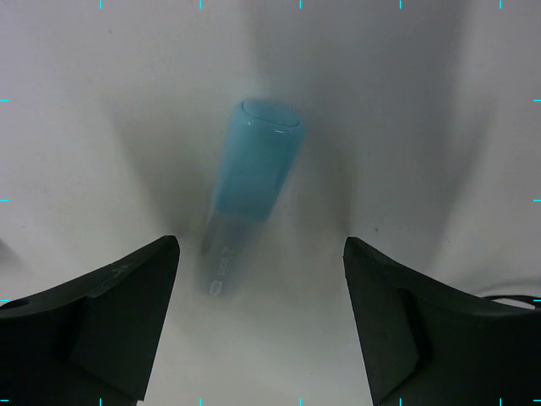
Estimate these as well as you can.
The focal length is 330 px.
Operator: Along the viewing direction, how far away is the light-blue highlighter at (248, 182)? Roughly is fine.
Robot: around 13 cm
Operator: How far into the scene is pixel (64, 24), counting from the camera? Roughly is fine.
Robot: around 10 cm
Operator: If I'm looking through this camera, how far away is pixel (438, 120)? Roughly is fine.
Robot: around 11 cm
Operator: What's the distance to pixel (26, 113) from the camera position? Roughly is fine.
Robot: around 11 cm
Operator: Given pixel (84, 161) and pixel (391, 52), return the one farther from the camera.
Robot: pixel (84, 161)
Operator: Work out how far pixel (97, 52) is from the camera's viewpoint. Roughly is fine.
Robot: around 10 cm
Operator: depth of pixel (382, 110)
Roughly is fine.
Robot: around 11 cm
